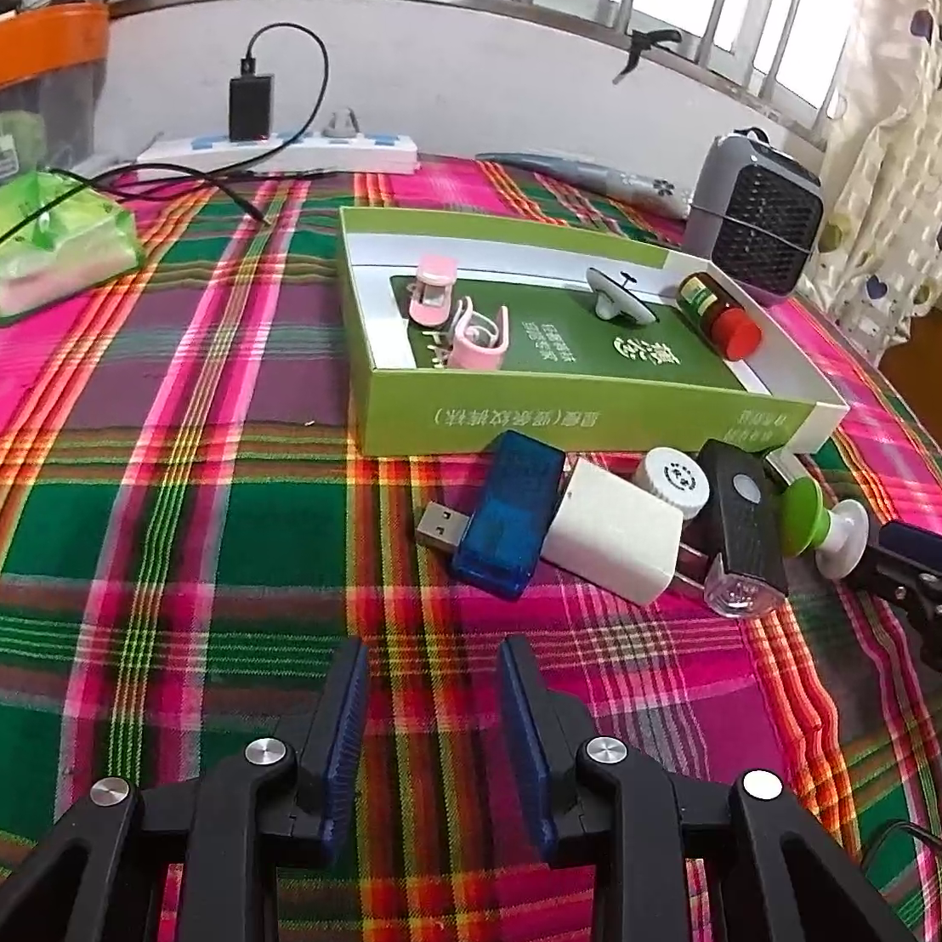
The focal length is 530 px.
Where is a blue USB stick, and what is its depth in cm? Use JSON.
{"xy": [498, 549], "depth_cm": 13.8}
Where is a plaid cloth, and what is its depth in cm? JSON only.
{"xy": [106, 534], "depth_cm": 13.7}
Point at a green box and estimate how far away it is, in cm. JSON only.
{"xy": [668, 388], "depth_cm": 16.6}
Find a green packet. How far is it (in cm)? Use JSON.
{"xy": [82, 242], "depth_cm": 19.4}
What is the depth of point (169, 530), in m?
0.142
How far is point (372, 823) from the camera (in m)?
0.103
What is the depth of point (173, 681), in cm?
11.5
